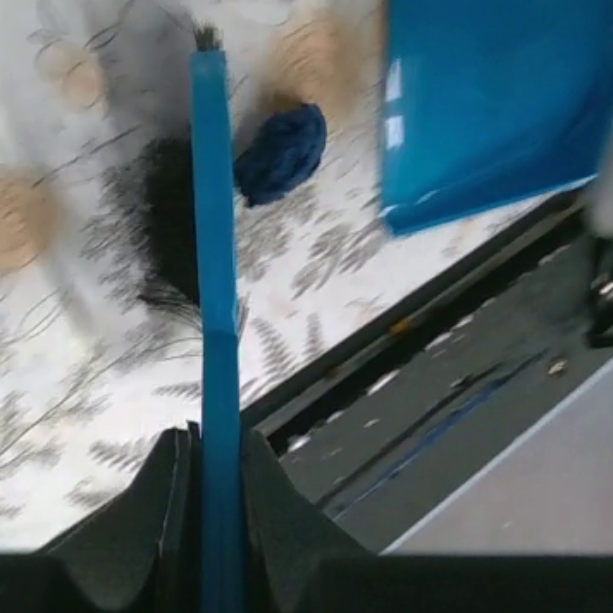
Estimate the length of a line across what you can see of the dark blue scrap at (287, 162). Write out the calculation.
True size: about 2.2 cm
Opposite edges: (261, 126), (302, 183)
Size in the image = sqrt((302 - 261)^2 + (183 - 126)^2) = 70 px
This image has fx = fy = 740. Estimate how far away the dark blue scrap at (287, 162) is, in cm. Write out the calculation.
Distance from the camera = focal length * true size / size in the image = 740 * 2.2 / 70 = 23.3 cm
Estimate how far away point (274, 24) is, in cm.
21.8
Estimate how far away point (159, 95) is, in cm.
20.8
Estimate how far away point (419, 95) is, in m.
0.263
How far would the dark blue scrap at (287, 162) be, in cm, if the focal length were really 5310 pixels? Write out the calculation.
Distance from the camera = focal length * true size / size in the image = 5310 * 2.2 / 70 = 166.9 cm
